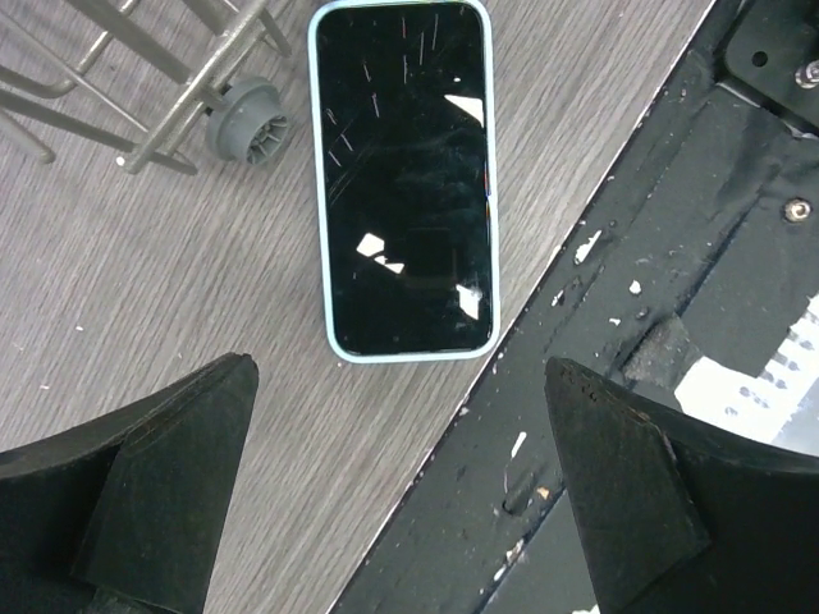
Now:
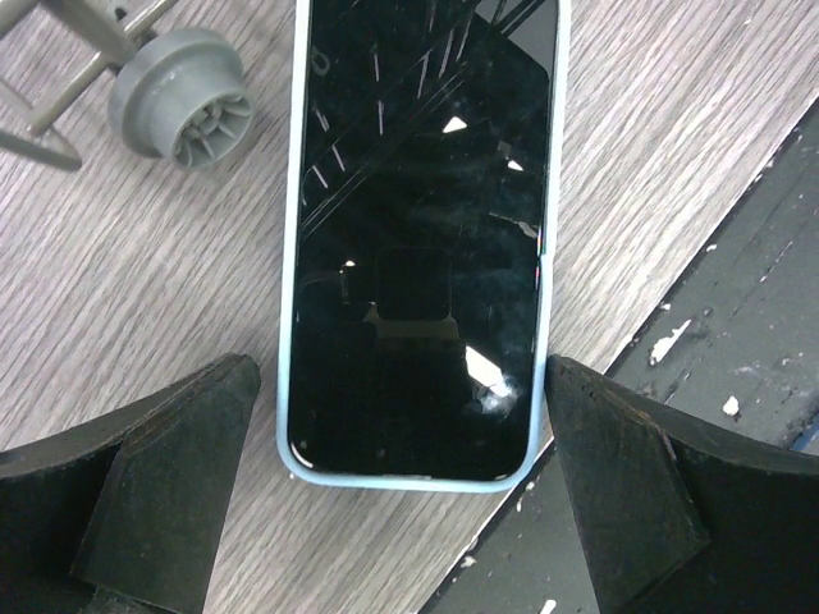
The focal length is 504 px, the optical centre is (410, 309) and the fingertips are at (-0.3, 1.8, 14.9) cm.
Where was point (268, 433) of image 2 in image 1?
[321, 337]
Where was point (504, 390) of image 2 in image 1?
[473, 289]
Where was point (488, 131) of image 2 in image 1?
[444, 116]
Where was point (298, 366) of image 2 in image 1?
[336, 287]
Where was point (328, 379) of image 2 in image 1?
[356, 293]
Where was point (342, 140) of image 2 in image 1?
[347, 131]
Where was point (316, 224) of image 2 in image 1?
[338, 193]
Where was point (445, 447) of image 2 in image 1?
[438, 330]
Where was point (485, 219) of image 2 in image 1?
[448, 176]
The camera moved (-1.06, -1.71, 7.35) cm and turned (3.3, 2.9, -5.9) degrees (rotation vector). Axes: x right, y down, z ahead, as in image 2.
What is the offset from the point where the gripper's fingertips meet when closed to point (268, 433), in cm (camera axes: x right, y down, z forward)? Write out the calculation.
Match in image 1: (321, 337)
Lens distortion: small
Corrected for the turn = (321, 337) rotated by (-3.3, -2.9, 5.9) degrees = (290, 356)
Disparity in y = 356 − 433 = -77 px
Pixels from centre = 356 − 309 = 47 px
Depth = (focal length × move down − pixels from centre × move ahead) / disparity = (504 × (-1.71) − 47 × 7.35) / (-77) = (-861.84 − 345.45) / (-77) = -1207.29 / (-77) = 15.7 cm
Right of the camera = (x − centre x) × depth / focal length = (268 − 410) × 15.7 / 504 = -4.4 cm
Down from the camera = (y − centre y) × depth / focal length = (433 − 309) × 15.7 / 504 = 3.9 cm
Offset = (right, down, depth) − fingertips = (-4.4, 3.9, 15.7) − (-0.3, 1.8, 14.9) = (-4.1, 2.1, 0.8) cm
Between the fingers? no
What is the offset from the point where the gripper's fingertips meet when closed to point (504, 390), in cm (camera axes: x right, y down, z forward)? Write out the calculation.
Match in image 1: (473, 289)
Lens distortion: small
Corrected for the turn = (473, 289) rotated by (-3.3, -2.9, 5.9) degrees = (447, 323)
Disparity in y = 323 − 390 = -67 px
Pixels from centre = 323 − 309 = 14 px
Depth = (focal length × move down − pixels from centre × move ahead) / disparity = (504 × (-1.71) − 14 × 7.35) / (-67) = (-861.84 − 102.9) / (-67) = -964.74 / (-67) = 14.4 cm
Right of the camera = (x − centre x) × depth / focal length = (504 − 410) × 14.4 / 504 = 2.7 cm
Down from the camera = (y − centre y) × depth / focal length = (390 − 309) × 14.4 / 504 = 2.3 cm
Offset = (right, down, depth) − fingertips = (2.7, 2.3, 14.4) − (-0.3, 1.8, 14.9) = (3.0, 0.5, -0.5) cm
Between the fingers? maybe
